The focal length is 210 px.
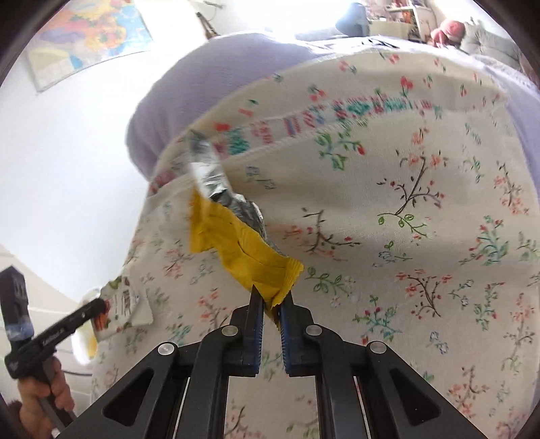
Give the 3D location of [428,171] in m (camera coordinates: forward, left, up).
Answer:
(0.112, -0.112, 0.047)

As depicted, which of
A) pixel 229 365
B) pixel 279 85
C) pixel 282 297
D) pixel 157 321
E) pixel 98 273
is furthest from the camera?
pixel 98 273

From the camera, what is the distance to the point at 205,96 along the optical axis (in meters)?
0.138

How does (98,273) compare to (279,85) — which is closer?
(279,85)

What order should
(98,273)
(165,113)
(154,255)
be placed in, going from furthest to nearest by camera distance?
(98,273) → (154,255) → (165,113)

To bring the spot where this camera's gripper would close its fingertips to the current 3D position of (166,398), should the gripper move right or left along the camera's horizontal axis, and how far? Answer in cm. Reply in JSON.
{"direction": "left", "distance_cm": 3.2}

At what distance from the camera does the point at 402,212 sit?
4.85 inches

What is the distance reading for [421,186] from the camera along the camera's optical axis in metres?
0.118

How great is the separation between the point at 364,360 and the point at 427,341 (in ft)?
0.379

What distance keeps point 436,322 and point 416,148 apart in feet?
0.455

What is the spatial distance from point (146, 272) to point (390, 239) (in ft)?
1.003

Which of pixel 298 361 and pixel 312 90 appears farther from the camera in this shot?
pixel 312 90

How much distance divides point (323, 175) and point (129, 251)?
34.6 centimetres

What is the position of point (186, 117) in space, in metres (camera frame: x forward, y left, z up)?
(0.153, 0.076, 0.107)

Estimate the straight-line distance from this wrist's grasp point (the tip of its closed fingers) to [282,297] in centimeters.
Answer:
3.7

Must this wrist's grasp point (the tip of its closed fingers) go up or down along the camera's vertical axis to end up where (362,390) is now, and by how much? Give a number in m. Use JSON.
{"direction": "down", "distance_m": 0.018}

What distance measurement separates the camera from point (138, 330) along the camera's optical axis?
0.214 m

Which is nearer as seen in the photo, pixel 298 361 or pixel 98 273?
pixel 298 361

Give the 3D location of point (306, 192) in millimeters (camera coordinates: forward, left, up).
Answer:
(140, -24, 31)

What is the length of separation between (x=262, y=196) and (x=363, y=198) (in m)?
0.074

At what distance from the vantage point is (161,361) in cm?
5.4

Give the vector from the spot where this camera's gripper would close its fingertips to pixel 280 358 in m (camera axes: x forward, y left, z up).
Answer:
(0.024, -0.007, -0.065)

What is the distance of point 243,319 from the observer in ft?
0.279

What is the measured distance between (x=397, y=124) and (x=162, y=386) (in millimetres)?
181

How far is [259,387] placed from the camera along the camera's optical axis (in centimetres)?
14.3

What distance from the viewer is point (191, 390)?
4.3 cm

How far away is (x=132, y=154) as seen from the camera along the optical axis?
22.6 centimetres
